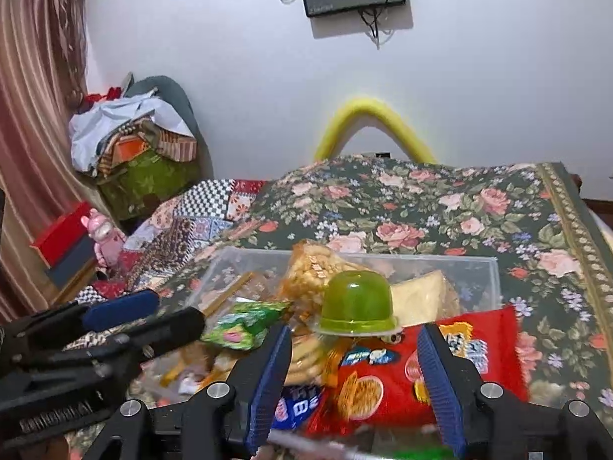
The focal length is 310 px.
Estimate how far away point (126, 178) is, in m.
1.154
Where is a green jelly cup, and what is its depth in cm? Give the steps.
Position in the image: (356, 305)
Edges: (322, 302), (392, 302)
Apparent span = 392 − 322 = 70 px
Real span ≈ 4.5 cm
Distance = focal length × real span ÷ apparent span = 310 × 4.5 ÷ 70 = 19.9 cm
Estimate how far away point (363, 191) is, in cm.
52.7
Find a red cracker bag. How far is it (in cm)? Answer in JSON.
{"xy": [390, 381], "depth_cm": 14.9}
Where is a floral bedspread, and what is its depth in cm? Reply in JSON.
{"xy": [535, 236], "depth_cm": 35.2}
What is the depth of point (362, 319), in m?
0.185
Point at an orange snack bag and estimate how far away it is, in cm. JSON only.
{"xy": [311, 270], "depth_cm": 22.3}
